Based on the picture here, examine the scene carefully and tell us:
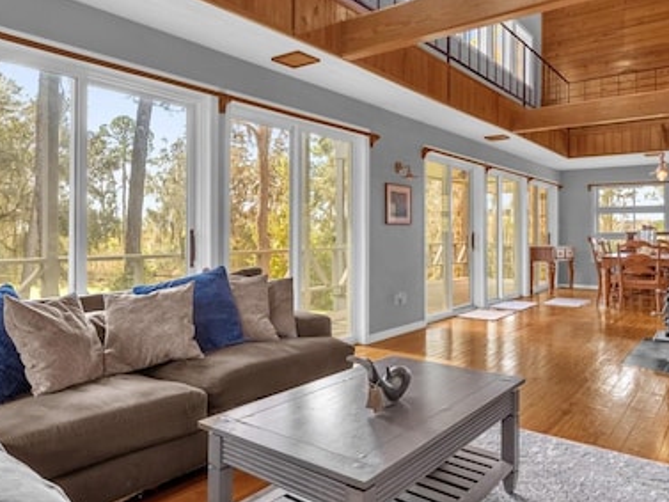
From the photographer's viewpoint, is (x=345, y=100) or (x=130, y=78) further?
(x=345, y=100)

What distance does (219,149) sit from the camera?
12.4 ft

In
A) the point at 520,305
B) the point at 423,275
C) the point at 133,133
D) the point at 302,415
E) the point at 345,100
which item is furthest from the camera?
the point at 520,305

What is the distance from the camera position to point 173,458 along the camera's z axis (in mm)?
2329

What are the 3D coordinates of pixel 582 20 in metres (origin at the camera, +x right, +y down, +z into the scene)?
(4.00, -3.73, 8.69)

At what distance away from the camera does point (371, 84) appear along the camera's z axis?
14.9 feet

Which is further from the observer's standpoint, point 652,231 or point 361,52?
point 652,231

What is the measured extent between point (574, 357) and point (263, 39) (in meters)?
3.64

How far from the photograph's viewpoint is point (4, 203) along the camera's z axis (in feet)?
9.27

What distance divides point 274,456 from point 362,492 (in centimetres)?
32

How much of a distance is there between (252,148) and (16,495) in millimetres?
3220

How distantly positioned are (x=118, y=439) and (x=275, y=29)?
98.0 inches

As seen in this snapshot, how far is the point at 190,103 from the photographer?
3.69 meters

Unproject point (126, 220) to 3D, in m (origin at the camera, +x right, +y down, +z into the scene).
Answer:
(-1.29, -0.19, 3.37)

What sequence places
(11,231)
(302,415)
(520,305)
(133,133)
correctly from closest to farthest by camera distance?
1. (302,415)
2. (11,231)
3. (133,133)
4. (520,305)

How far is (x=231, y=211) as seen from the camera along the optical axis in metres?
3.99

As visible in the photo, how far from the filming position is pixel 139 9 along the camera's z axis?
3.08 metres

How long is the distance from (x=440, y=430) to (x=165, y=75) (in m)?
2.78

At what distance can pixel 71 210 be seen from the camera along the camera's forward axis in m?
3.07

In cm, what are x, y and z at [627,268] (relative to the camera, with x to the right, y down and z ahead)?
(392, 23, 734)

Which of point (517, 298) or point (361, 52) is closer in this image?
point (361, 52)

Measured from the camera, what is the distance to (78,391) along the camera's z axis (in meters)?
2.28

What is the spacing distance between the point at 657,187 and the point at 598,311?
12.2 feet
